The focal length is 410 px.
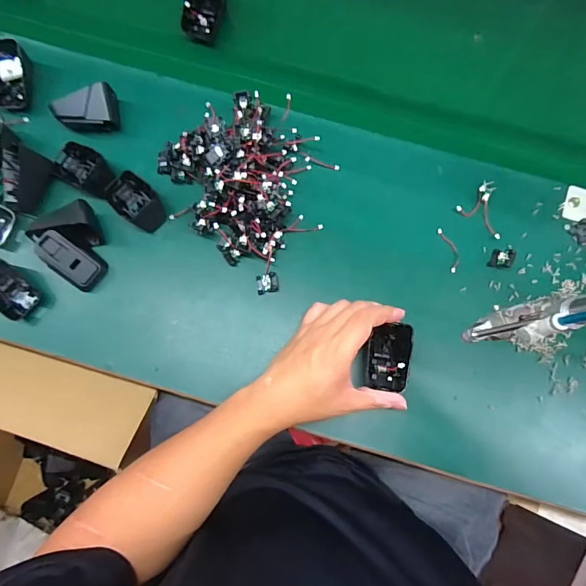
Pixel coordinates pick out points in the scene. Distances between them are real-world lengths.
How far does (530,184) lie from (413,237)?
146mm

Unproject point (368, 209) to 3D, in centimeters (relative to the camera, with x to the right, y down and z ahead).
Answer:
(8.6, -9.4, 48.2)

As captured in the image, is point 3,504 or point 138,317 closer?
point 138,317

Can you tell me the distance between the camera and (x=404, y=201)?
0.482 meters

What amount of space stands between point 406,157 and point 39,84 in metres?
0.433

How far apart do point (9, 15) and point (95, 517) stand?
0.596 meters

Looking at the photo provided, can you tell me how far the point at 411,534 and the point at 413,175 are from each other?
389 millimetres

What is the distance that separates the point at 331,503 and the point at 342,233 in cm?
29.8

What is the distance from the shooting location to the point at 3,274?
44.4 centimetres

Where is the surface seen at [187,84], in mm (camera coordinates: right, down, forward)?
(-126, -246, 509)

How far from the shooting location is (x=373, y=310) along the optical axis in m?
0.386

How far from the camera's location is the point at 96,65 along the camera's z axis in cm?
49.1

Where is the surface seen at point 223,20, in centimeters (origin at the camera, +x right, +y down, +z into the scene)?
(-8.4, -32.2, 51.6)

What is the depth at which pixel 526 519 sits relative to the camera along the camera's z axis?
973mm

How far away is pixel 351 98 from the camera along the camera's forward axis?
53.8 centimetres

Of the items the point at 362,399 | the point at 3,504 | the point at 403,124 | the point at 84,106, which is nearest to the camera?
the point at 362,399

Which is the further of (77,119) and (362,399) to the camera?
(77,119)

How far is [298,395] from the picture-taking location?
14.99 inches

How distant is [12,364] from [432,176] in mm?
594

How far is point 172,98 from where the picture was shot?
50.6cm

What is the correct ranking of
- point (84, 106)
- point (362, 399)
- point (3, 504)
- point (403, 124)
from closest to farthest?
point (362, 399)
point (84, 106)
point (403, 124)
point (3, 504)

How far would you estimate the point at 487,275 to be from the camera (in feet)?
1.540

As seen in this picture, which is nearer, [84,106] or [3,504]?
[84,106]
